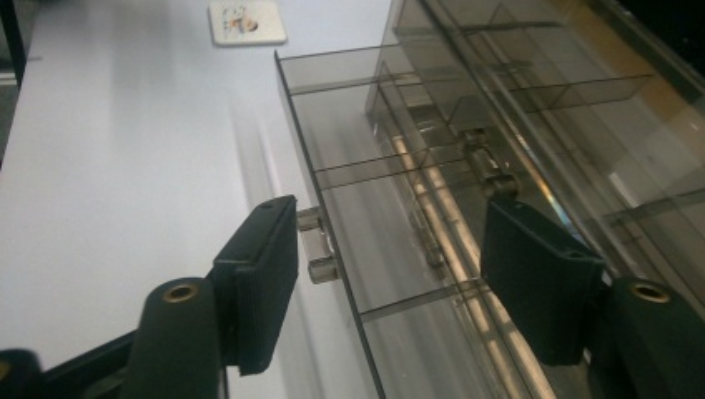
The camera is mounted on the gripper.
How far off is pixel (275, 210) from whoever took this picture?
0.089 meters.
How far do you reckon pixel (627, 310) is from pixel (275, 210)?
0.073 meters.
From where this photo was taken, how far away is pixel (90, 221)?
0.197 meters.
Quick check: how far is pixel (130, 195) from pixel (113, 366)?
0.176 meters.
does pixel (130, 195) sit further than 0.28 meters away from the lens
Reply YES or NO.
NO.
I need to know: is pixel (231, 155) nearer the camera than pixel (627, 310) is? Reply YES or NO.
NO.
